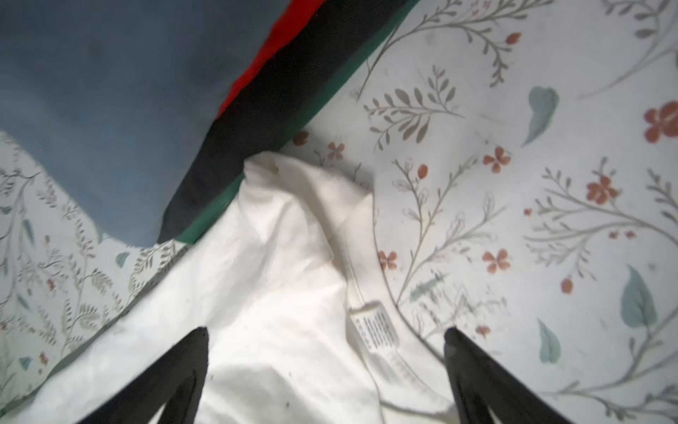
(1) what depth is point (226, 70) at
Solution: 8.8 cm
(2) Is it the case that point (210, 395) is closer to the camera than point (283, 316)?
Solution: No
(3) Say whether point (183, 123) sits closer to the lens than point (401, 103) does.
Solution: Yes
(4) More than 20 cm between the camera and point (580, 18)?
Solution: No
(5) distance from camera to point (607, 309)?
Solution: 12.7 cm
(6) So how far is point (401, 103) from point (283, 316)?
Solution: 16.5 cm
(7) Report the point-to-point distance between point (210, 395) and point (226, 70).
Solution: 26.2 cm
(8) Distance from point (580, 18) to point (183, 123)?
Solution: 18.8 cm
